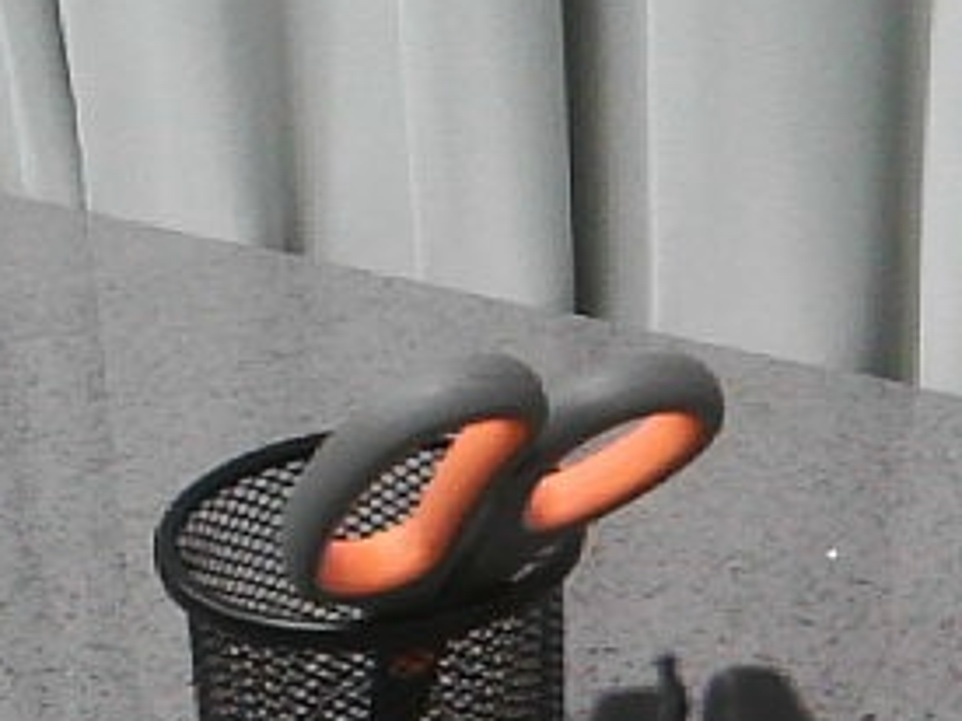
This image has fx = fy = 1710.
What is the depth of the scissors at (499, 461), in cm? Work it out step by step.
Physical size ≈ 8.4 cm
Edges: (288, 573), (694, 360)
Size in pixels = √((694 − 288)² + (573 − 360)²) = 458 px
Depth = focal length × physical size / size in pixels = 1710 × 8.4 / 458 = 31.4 cm
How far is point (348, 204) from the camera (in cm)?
79.8
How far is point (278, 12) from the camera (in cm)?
78.5
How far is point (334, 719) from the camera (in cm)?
34.0
